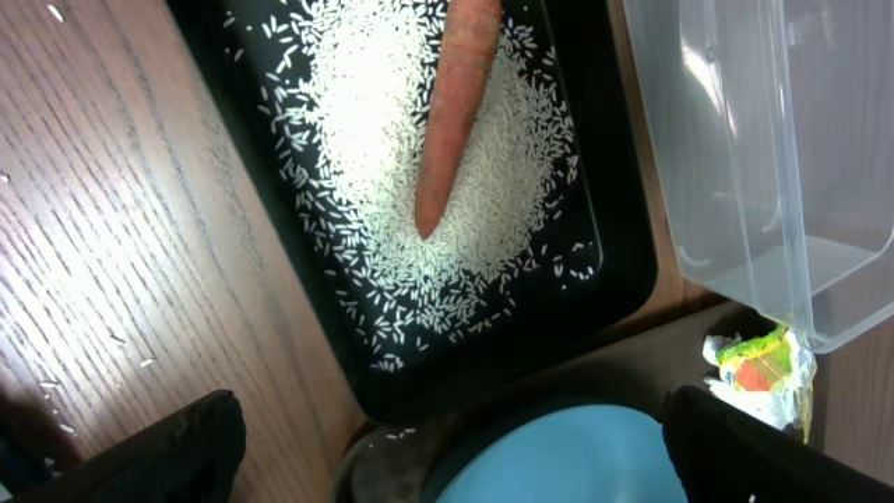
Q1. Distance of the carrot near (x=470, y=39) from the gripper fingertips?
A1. 18.1 cm

